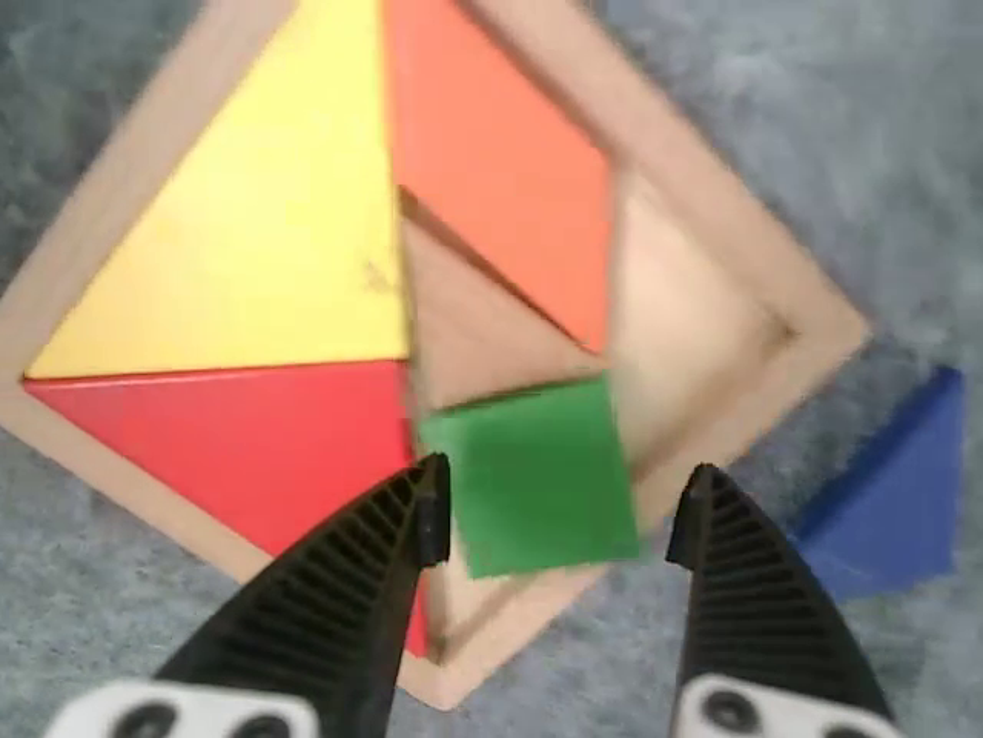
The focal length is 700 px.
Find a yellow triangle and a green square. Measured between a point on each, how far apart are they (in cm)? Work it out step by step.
Yellow triangle: at (260, 260), depth ≈ 13.1 cm
Green square: at (538, 477), depth ≈ 14.4 cm
Gap across the image ≈ 6.8 cm
Depth gap = 14.4 − 13.1 = 1.3 cm
Total distance = √(gap across the image² + depth gap²) = √(6.8² + 1.3²) = 6.9 cm
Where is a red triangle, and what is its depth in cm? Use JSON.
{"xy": [232, 432], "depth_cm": 14.2}
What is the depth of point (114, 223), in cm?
12.8
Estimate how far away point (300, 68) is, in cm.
12.2
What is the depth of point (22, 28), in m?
0.128
